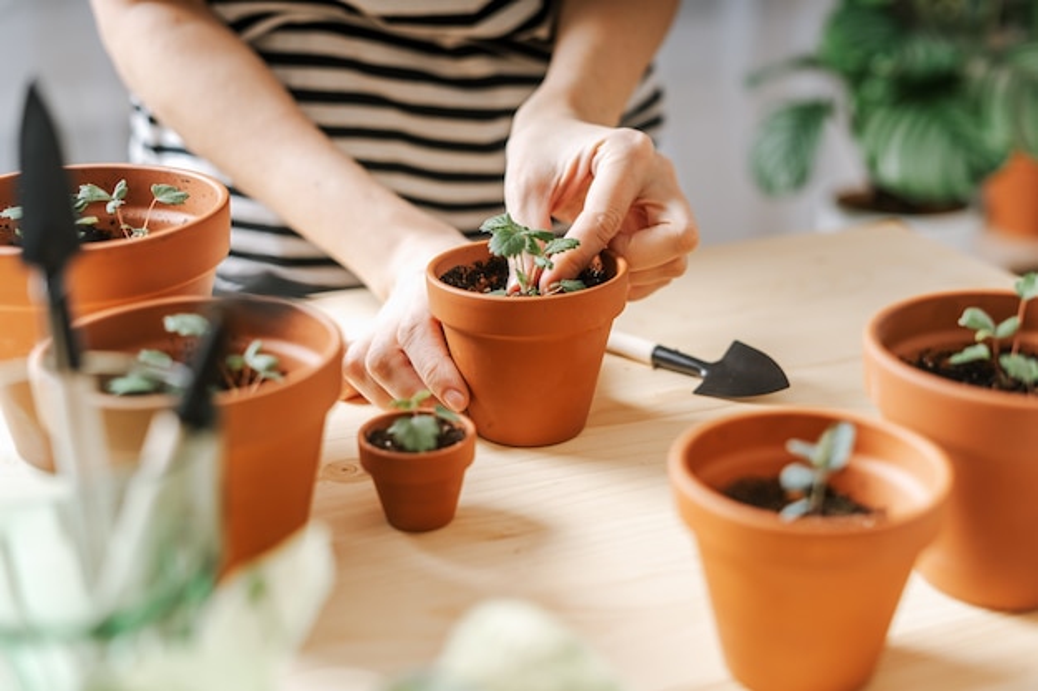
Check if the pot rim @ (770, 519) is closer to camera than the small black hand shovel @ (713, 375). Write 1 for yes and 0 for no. 1
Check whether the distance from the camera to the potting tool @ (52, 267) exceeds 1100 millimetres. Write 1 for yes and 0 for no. 0
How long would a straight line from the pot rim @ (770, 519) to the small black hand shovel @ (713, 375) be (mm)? That's roughly 362 millimetres.
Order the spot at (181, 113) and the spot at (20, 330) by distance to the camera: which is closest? Pretty sure it's the spot at (20, 330).
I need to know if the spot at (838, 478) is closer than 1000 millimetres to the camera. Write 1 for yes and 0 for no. 1
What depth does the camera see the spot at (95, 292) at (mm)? 995 millimetres from the camera.
